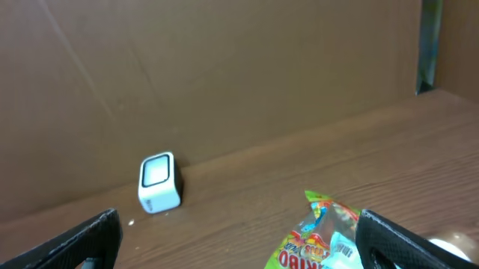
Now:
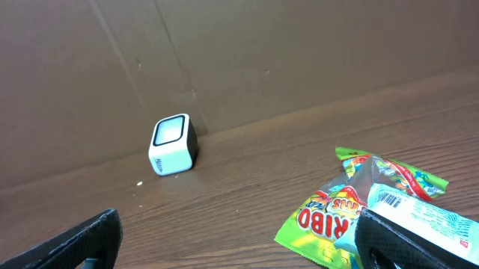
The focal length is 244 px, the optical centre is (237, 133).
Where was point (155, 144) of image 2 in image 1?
[143, 185]
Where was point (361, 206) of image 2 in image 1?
[325, 251]
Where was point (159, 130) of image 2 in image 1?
[145, 170]
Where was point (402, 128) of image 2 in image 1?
[355, 165]
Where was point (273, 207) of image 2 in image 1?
[257, 245]
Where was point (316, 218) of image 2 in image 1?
[293, 260]
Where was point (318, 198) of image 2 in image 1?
[293, 239]
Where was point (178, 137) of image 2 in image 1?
[165, 178]
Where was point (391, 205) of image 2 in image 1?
[346, 255]
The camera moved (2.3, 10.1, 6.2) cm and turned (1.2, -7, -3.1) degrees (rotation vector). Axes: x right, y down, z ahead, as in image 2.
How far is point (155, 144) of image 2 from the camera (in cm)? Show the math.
Match in image 1: (143, 185)
Lens distortion: small
Without the rotation = (143, 185) rotated by (-1.2, 7, 3.1) degrees = (173, 184)
Parallax in y = 184 - 144 = 40 px
Pixels from centre = 184 - 133 = 51 px
Depth = (focal length · move down - pixels from centre · move ahead) / parallax = (244 · 10.1 - 51 · 6.2) / 40 = (2464.4 - 316.2) / 40 = 2148.2 / 40 = 53.7 cm
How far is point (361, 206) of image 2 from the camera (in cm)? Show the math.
Match in image 1: (325, 251)
Lens distortion: small
Without the rotation = (325, 251) rotated by (-1.2, 7, 3.1) degrees = (354, 270)
Parallax in y = 270 - 206 = 64 px
Pixels from centre = 270 - 133 = 137 px
Depth = (focal length · move down - pixels from centre · move ahead) / parallax = (244 · 10.1 - 137 · 6.2) / 64 = (2464.4 - 849.4) / 64 = 1615 / 64 = 25.2 cm
